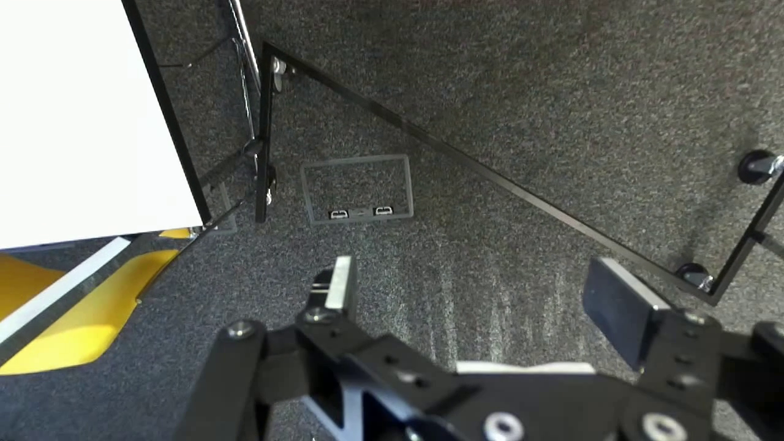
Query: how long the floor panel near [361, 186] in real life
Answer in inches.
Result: 13.8 inches.
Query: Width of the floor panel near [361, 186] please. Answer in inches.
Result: 8.6 inches.
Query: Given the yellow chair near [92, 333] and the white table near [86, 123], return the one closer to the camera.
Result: The white table.
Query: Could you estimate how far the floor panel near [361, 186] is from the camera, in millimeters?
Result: 1335 millimeters.
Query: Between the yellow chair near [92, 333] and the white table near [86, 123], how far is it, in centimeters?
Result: 35.9 centimeters.
